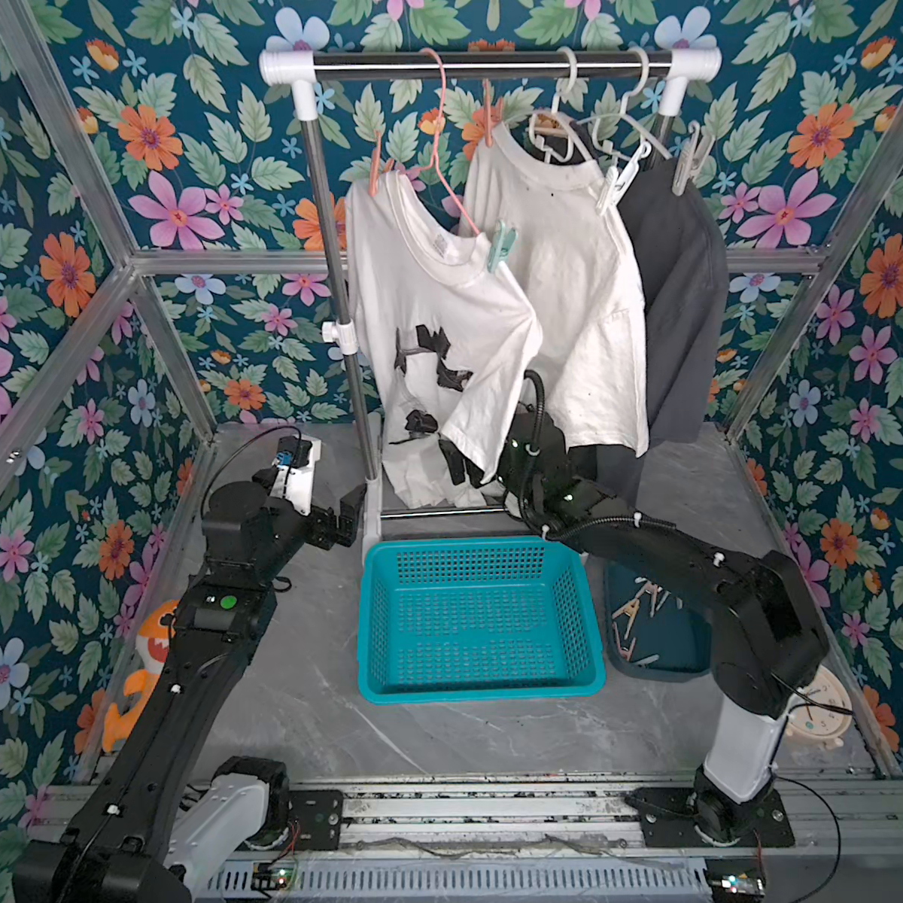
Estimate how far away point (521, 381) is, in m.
0.63
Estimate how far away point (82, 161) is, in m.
0.81
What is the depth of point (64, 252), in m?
0.81
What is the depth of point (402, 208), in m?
0.71
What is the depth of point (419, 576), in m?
0.95
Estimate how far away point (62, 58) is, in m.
0.73
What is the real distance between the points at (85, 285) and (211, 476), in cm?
42.4
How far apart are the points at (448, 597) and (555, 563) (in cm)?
19.6
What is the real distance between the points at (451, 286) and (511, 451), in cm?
22.0
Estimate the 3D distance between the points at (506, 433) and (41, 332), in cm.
66.5
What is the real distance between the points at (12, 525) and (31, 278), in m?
0.34
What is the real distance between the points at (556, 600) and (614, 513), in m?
0.35
